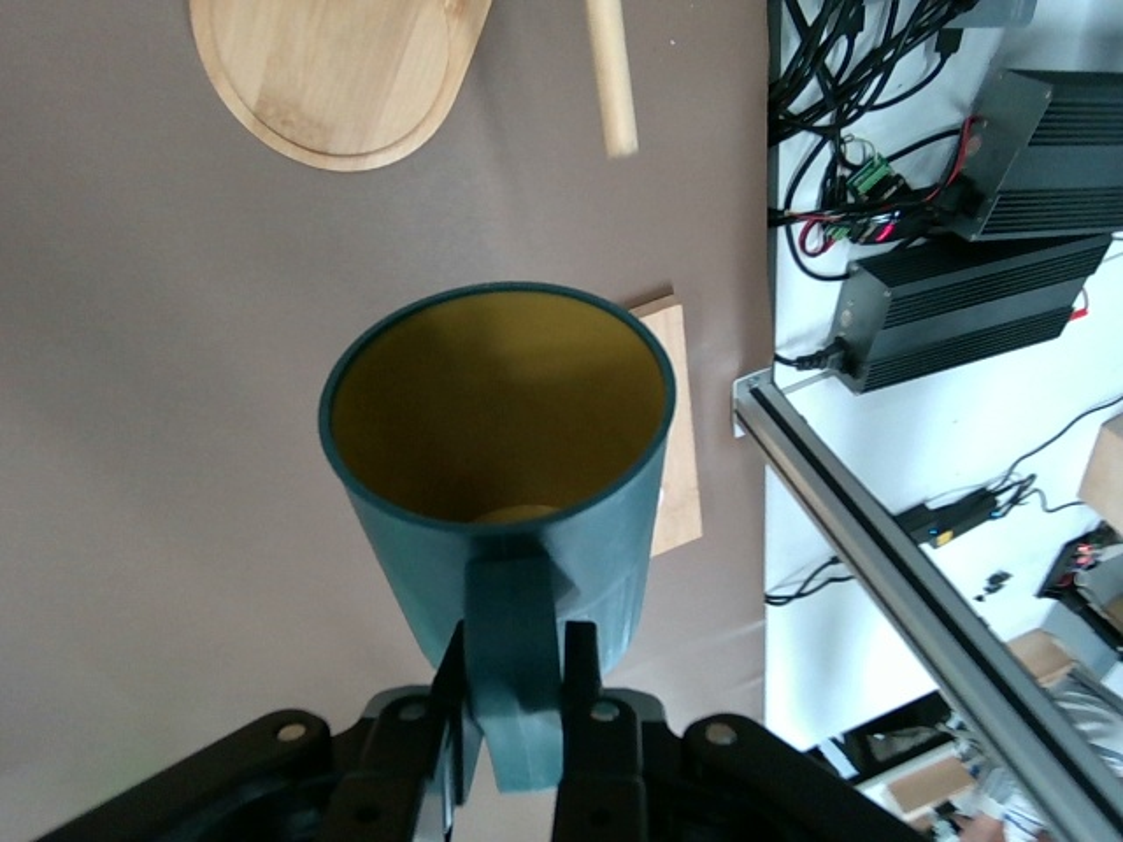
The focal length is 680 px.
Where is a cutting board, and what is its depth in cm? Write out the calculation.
Pixel: (341, 83)
Endpoints: (213, 85), (460, 85)
Size in the image = 460 - 213 = 247 px
Physical size ≈ 13.0 cm
Distance = focal length * physical size / size in the image = 680 * 13.0 / 247 = 35.8 cm
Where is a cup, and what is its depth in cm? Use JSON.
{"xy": [497, 416], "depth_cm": 21.1}
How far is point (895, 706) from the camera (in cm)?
154.4
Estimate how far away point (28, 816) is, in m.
0.72
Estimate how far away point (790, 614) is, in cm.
102.5
